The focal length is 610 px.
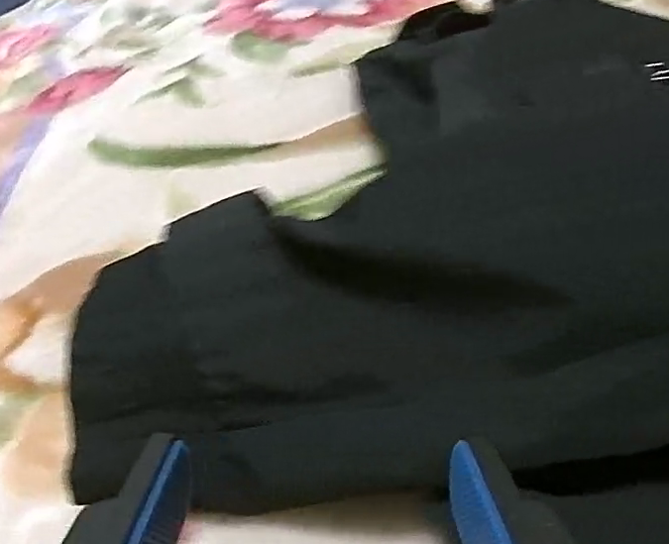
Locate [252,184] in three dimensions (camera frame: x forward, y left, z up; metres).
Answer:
(0.318, 0.043, 0.046)

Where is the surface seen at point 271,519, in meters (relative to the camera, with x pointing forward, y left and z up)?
(0.187, 0.021, -0.081)

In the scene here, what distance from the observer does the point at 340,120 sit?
0.363m

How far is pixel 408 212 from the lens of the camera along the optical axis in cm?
19.2

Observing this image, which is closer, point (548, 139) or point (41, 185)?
point (548, 139)

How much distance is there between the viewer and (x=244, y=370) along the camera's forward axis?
18.2 centimetres

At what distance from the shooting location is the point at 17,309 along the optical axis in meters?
0.262

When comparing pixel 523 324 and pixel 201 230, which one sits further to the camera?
pixel 201 230

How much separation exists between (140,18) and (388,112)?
1.198 feet

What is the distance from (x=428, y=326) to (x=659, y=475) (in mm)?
90

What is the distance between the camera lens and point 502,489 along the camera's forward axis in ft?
0.312

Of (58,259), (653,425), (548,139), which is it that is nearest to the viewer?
(653,425)

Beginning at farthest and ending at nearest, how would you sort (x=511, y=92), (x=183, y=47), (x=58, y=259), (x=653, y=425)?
(x=183, y=47) → (x=511, y=92) → (x=58, y=259) → (x=653, y=425)

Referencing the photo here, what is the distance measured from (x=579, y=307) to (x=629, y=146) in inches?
2.47

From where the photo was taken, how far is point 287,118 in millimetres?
368

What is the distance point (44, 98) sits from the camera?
0.435m

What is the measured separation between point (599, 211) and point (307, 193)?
0.544ft

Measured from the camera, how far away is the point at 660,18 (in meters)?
0.424

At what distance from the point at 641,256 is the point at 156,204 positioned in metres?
0.239

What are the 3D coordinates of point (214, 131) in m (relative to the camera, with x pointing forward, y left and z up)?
(0.363, 0.073, 0.087)

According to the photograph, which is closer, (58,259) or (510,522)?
(510,522)

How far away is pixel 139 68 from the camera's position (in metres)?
0.453
